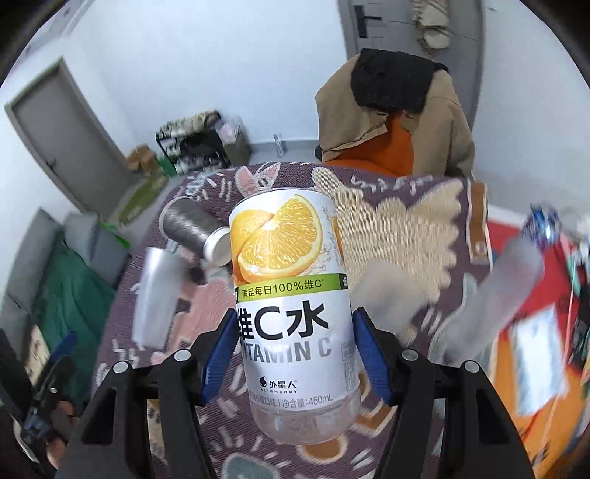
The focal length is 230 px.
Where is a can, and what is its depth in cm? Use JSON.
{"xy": [287, 258], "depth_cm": 10.1}
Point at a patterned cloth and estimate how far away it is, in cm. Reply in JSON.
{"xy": [424, 225], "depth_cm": 31.9}
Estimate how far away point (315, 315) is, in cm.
9.7
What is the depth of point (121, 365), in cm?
6.1
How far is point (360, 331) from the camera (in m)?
0.102
